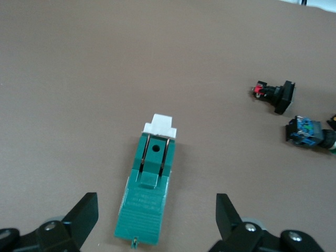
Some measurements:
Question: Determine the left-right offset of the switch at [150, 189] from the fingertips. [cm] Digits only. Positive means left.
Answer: +1.1

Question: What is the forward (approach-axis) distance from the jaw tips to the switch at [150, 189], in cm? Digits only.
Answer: 5.0

